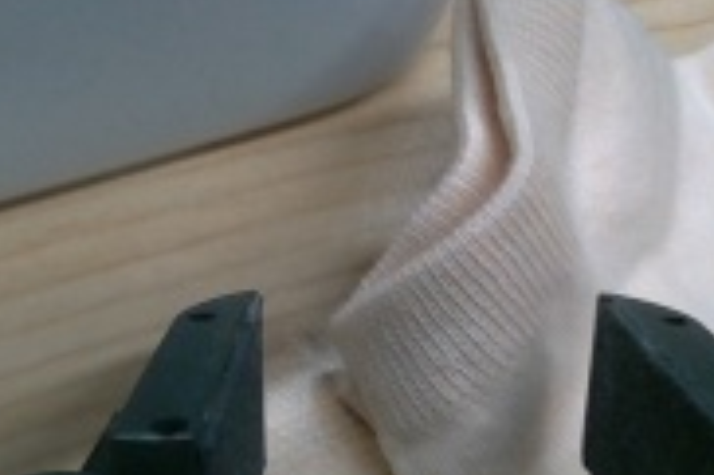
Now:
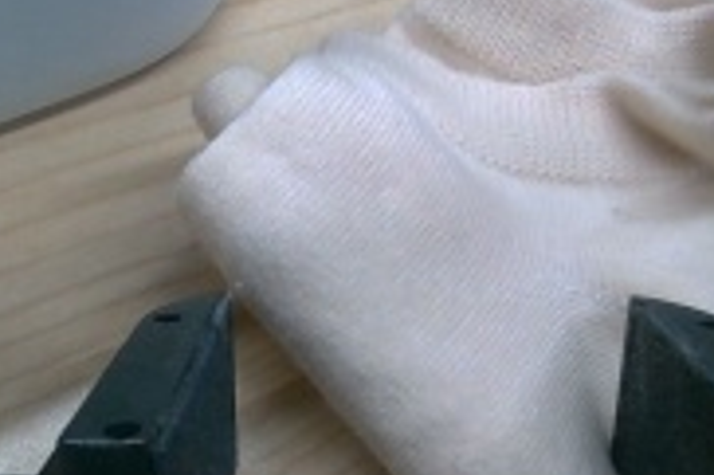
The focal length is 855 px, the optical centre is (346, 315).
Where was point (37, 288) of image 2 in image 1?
[264, 282]
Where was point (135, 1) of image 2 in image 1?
[371, 35]
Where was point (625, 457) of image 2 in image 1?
on the gripper
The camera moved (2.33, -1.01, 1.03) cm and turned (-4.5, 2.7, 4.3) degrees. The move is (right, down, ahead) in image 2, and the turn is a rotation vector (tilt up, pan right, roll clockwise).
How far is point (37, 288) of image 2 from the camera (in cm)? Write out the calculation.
Same point in image 1: (264, 282)
Lens distortion: small
With the camera's turn undone = (264, 282) rotated by (4.5, -2.7, -4.3) degrees = (218, 222)
Disparity in x = 218 - 37 = 181 px
Pixels from centre = 218 - 346 = -128 px
Depth = (focal length · move right - pixels from centre · move ahead) / disparity = (855 · 2.33 - (-128) · 1.03) / 181 = (1992.15 - (-131.84)) / 181 = 2123.99 / 181 = 11.7 cm
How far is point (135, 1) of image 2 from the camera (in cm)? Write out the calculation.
Same point in image 1: (371, 35)
Lens distortion: small
With the camera's turn undone = (371, 35) rotated by (4.5, -2.7, -4.3) degrees = (307, -41)
Disparity in x = 307 - 135 = 172 px
Pixels from centre = 307 - 346 = -39 px
Depth = (focal length · move right - pixels from centre · move ahead) / disparity = (855 · 2.33 - (-39) · 1.03) / 172 = (1992.15 - (-40.17)) / 172 = 2032.32 / 172 = 11.8 cm
